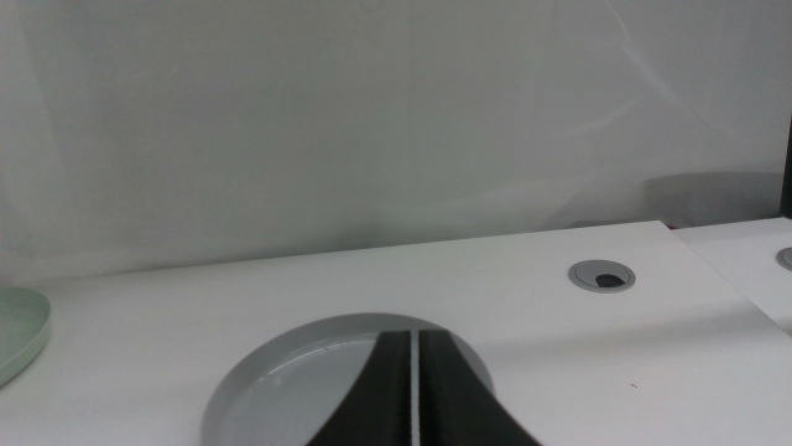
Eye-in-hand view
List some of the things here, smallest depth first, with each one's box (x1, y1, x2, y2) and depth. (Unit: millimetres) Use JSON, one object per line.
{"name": "gray plate", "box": [202, 313, 493, 446], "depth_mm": 388}
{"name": "light green bowl", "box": [0, 287, 51, 387], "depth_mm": 526}

